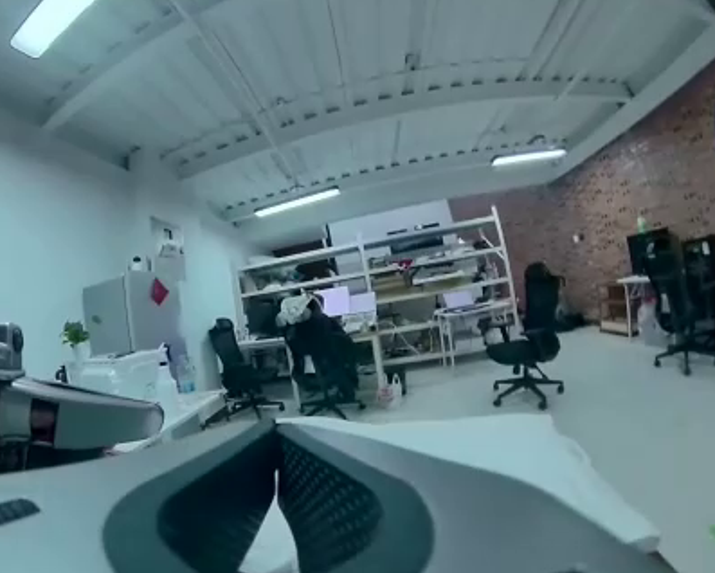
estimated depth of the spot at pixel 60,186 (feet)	4
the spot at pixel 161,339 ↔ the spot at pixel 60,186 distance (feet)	5
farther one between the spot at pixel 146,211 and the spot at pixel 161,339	spot at pixel 146,211
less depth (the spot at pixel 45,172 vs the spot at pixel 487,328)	spot at pixel 45,172
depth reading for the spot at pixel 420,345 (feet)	13
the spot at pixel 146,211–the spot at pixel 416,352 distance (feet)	12
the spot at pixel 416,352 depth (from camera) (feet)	12
